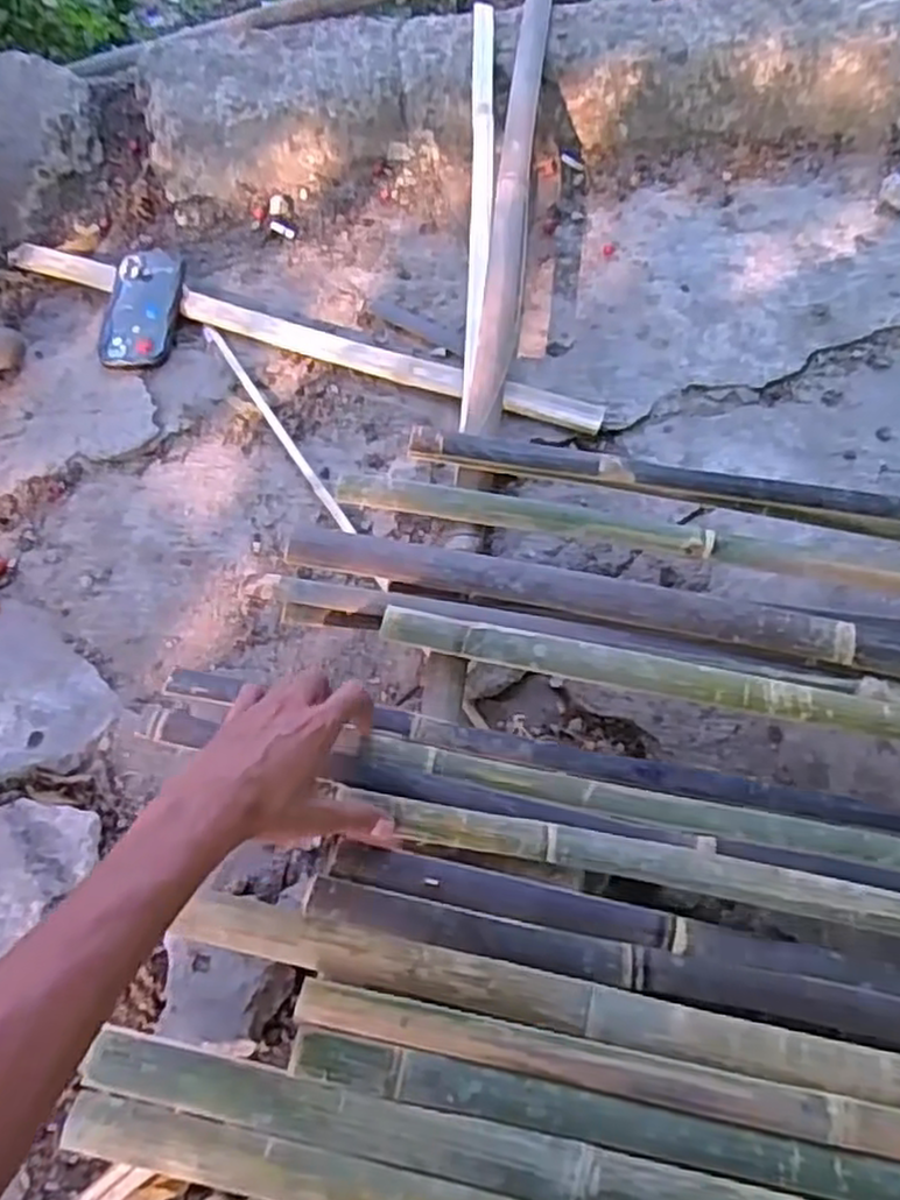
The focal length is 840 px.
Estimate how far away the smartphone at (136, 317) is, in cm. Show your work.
Edges: (154, 249), (129, 370)
True size across the view ≈ 14.4 cm
Size in pixels = √((154 - 129)² + (370 - 249)²) = 124 px
Depth = focal length · true size / size in pixels = 840 · 14.4 / 124 = 97.5 cm
